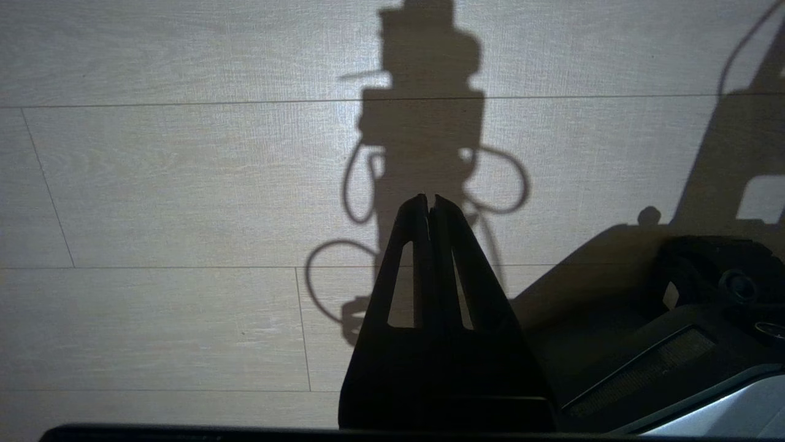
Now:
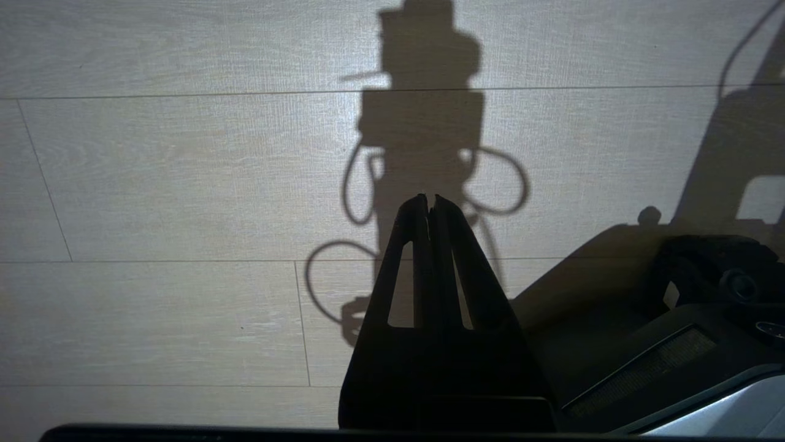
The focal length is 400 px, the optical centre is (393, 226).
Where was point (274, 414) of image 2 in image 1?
[275, 418]
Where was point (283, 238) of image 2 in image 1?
[284, 245]
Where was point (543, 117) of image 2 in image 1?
[541, 126]
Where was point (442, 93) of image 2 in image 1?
[442, 102]
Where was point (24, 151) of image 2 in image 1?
[27, 159]
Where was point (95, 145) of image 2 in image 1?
[98, 153]
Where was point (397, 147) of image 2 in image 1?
[398, 154]
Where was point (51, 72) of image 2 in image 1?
[55, 81]
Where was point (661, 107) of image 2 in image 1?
[659, 116]
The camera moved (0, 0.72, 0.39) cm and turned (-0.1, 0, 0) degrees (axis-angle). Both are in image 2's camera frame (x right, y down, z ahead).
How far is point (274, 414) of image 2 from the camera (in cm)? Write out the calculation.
Match in image 1: (275, 418)
Lens distortion: small
Corrected for the turn = (275, 418) rotated by (0.1, 0, 0) degrees = (275, 417)
Disparity in y = 417 - 414 = 3 px, too small to triangulate
Depth: about 58.0 cm
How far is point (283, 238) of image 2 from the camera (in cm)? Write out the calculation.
Match in image 1: (284, 245)
Lens distortion: small
Corrected for the turn = (284, 245) rotated by (0.1, 0, 0) degrees = (284, 244)
Disparity in y = 244 - 238 = 6 px, too small to triangulate
Depth: about 47.7 cm
